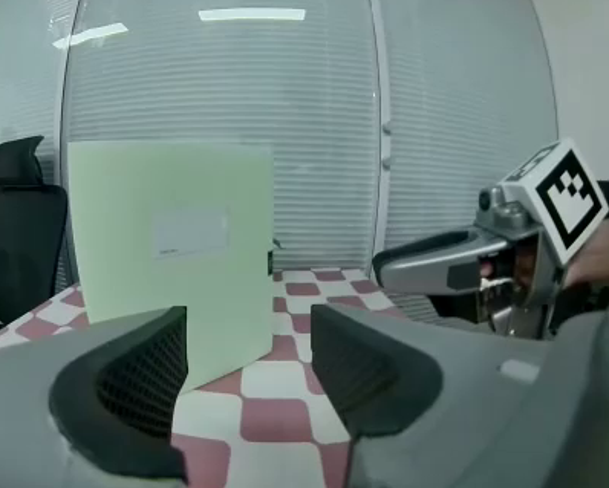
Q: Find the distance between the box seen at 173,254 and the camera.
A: 8.8 in.
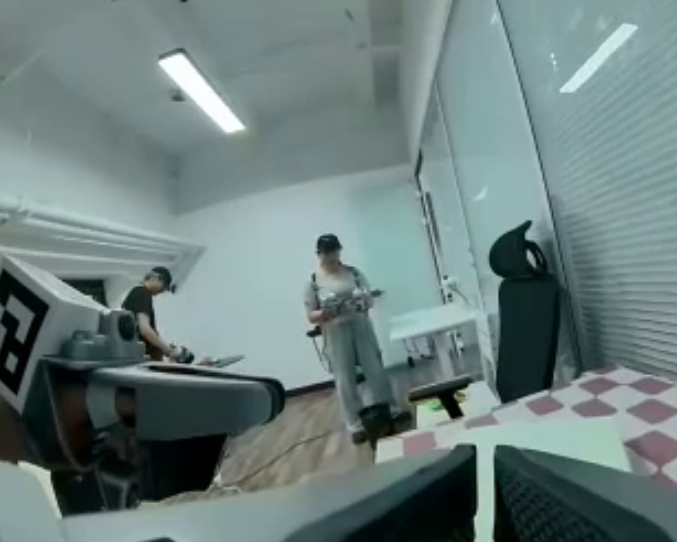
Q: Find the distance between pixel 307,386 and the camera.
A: 164.7 in.
